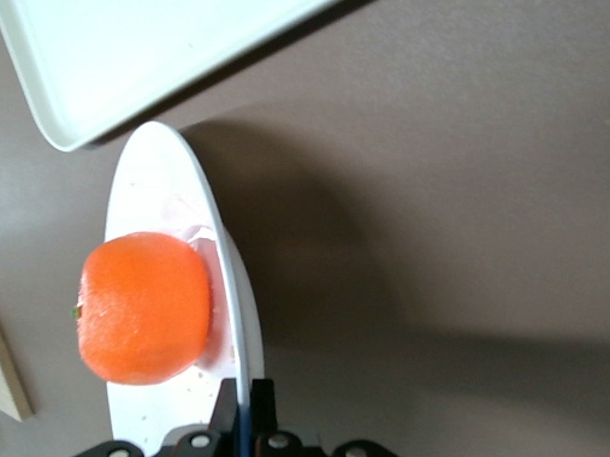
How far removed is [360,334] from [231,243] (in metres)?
0.082

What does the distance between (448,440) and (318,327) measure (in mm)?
75

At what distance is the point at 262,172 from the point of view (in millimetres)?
219

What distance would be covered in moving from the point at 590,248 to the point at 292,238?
4.67 inches

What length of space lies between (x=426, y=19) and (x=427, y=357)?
12.9 cm

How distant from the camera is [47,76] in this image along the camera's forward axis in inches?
12.06

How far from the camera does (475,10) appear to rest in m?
0.148

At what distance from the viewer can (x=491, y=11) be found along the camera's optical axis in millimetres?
145

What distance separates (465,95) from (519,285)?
6.8cm

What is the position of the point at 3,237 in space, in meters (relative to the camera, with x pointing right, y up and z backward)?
(-0.306, -0.009, -0.454)

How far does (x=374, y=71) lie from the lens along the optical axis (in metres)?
0.173

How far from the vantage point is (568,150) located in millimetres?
144

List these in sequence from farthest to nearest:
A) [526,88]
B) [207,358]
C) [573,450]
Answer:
1. [207,358]
2. [573,450]
3. [526,88]

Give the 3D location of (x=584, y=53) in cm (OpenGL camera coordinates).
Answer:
(7.8, 4.9, -13.5)

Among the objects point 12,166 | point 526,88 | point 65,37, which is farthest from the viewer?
point 12,166

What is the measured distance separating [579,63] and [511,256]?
63 millimetres

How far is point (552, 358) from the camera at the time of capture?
165mm

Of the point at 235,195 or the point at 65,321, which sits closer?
the point at 235,195

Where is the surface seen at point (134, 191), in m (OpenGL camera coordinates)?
(-0.082, 0.018, -0.220)

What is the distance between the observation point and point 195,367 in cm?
21.5

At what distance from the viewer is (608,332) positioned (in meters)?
0.152

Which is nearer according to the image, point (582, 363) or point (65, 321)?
point (582, 363)

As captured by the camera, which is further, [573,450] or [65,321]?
[65,321]
